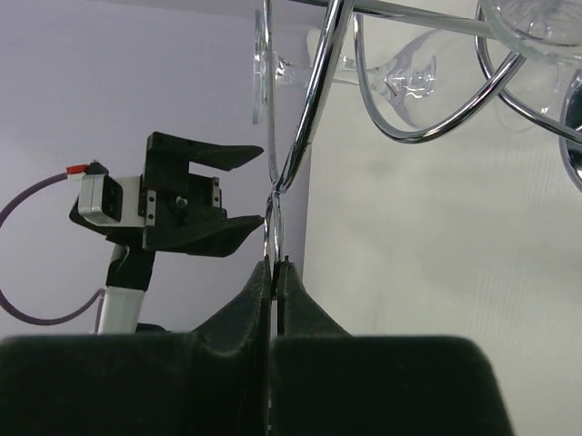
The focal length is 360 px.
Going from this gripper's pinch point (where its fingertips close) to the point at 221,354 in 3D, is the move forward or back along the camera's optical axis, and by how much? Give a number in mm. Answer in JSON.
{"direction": "back", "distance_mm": 107}

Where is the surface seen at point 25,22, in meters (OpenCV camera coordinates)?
(-0.613, -0.451, 0.806)

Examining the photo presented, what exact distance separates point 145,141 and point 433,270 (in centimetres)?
76.4

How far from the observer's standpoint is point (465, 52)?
1.300ft

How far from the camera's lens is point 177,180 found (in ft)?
1.476

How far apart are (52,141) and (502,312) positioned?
3.225 ft

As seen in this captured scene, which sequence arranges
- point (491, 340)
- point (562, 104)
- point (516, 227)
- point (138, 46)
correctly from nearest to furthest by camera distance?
point (562, 104) → point (516, 227) → point (491, 340) → point (138, 46)

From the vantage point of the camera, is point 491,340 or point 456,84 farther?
point 456,84

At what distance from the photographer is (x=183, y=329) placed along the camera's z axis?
101.3cm

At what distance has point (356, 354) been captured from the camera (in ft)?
0.106

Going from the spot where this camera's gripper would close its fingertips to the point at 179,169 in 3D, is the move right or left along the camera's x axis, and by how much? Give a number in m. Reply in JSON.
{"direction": "left", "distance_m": 0.140}

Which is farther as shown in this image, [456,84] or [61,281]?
[61,281]

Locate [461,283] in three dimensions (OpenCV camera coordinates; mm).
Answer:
(183, 70, 387)

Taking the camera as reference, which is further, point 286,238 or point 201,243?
point 286,238

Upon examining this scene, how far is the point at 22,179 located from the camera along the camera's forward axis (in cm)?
85.8

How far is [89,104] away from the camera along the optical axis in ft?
2.821

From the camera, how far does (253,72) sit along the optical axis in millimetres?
919

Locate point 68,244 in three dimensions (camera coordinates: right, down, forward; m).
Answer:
(-0.563, 0.062, 0.884)

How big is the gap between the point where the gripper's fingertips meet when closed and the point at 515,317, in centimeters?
27.3

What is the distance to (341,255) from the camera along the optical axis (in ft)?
2.421

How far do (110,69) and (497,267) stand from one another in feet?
3.014

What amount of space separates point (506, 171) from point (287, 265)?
0.289 metres

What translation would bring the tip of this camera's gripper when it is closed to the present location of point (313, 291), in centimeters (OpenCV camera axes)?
(5.7, 16.5, 77.7)

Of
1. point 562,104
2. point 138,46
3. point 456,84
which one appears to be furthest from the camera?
point 138,46

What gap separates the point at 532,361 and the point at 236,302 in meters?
0.312

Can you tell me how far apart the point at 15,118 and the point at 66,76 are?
15.4 centimetres

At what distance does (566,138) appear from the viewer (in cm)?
27.2
